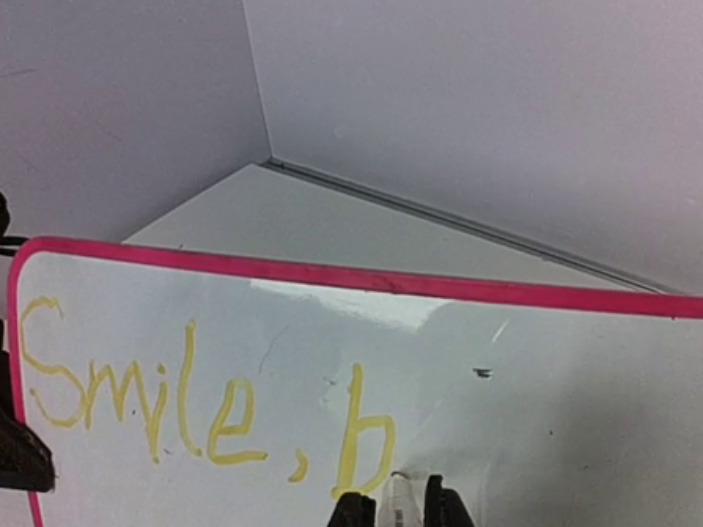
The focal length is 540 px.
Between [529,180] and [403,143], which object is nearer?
[529,180]

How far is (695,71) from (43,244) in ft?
1.57

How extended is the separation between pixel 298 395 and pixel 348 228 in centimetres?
50.6

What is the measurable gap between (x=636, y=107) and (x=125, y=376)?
1.531 feet

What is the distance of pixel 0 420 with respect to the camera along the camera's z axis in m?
0.20

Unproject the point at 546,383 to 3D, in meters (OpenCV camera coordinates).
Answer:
(0.049, 0.031, 0.131)

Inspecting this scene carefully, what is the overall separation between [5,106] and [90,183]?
0.525ft

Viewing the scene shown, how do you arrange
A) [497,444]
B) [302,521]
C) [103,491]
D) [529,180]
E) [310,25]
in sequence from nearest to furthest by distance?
[497,444], [302,521], [103,491], [529,180], [310,25]

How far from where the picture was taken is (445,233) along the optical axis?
2.016 ft

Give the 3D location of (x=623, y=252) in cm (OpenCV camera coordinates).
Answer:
(28.9, -1.0, 53.0)

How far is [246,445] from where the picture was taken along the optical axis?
0.16 m

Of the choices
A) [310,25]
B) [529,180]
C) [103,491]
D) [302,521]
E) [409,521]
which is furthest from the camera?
[310,25]

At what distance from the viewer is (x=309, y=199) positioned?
0.73 metres

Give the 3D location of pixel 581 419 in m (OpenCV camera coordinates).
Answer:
(0.059, 0.041, 0.128)

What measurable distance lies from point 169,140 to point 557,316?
0.71 m

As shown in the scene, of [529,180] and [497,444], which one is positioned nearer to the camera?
[497,444]

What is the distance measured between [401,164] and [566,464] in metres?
0.59

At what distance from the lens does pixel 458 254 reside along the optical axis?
583mm

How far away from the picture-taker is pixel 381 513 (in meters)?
0.09

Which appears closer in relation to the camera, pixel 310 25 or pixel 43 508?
pixel 43 508

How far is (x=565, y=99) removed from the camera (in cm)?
48.7

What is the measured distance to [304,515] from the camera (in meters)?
0.16

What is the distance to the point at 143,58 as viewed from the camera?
0.66 m
